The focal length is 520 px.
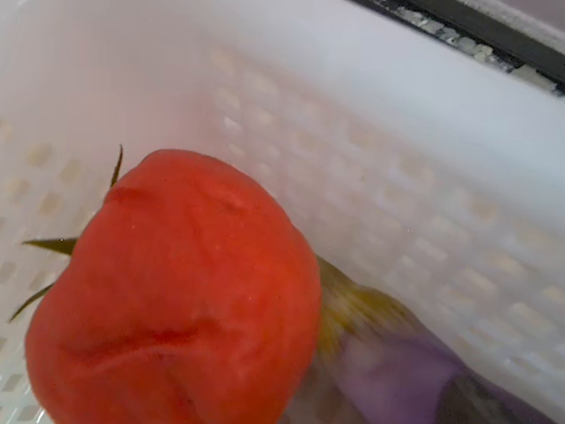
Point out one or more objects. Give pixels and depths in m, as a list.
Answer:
- red plastic tomato [172, 312]: 0.105 m

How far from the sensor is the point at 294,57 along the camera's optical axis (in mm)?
88

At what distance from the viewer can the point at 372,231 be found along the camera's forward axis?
0.409 feet

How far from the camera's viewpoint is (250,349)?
4.37 inches

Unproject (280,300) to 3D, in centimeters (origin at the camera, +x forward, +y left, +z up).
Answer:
(11.6, 0.2, -1.7)

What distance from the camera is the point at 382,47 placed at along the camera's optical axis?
8.3cm

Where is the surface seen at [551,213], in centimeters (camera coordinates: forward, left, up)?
(8.4, -3.8, 0.1)

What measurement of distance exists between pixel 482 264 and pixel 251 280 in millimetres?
44

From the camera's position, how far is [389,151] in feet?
0.309

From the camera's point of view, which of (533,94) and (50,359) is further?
(50,359)

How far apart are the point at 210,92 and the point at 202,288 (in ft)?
0.135

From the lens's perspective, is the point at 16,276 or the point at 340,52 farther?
the point at 16,276

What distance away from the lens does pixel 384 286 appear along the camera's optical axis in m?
0.147

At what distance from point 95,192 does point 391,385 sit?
90mm

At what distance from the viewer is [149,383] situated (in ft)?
0.347

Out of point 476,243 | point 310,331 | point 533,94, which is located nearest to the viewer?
point 533,94

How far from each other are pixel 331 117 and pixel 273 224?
0.109ft

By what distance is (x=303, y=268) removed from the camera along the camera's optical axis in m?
0.124
